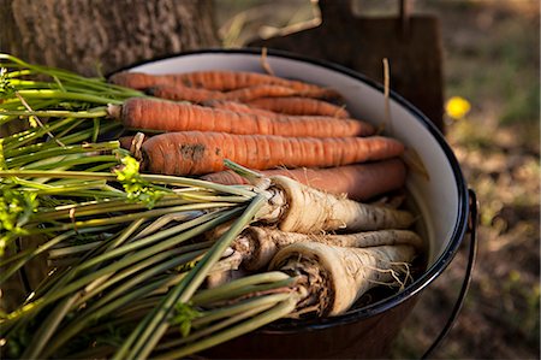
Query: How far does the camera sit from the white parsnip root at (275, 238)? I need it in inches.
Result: 22.4 in
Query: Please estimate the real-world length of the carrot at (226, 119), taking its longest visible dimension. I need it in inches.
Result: 6.9 in
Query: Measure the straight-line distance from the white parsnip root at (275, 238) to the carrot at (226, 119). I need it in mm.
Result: 117 mm
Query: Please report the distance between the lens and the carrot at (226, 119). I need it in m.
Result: 0.652 m
